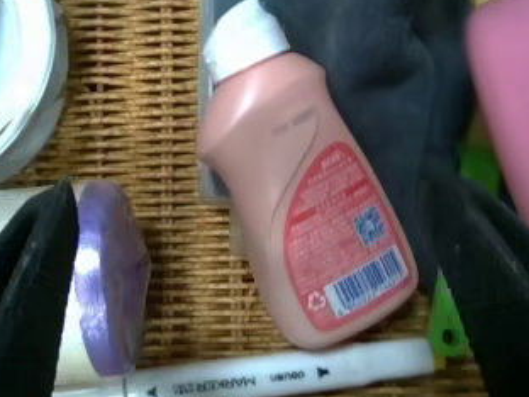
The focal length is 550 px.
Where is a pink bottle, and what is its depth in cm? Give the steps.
Pixel: (324, 236)
Opposite edges: (215, 29), (364, 328)
Span in the image = sqrt((364 - 215)**2 + (328 - 29)**2) = 334 px
Real span ~ 11.2 cm
Distance from the camera = focal length * real span / span in the image = 550 * 11.2 / 334 = 18.4 cm
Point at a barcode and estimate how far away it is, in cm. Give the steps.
Pixel: (358, 289)
Opposite edges: (331, 304), (402, 263)
Span in the image = sqrt((402 - 331)**2 + (304 - 263)**2) = 82 px
Real span ~ 2.8 cm
Distance from the camera = focal length * real span / span in the image = 550 * 2.8 / 82 = 18.8 cm
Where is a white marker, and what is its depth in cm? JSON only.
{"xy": [256, 377], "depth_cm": 19.3}
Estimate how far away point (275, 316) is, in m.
0.184
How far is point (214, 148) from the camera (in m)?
0.181
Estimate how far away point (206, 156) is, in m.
0.185
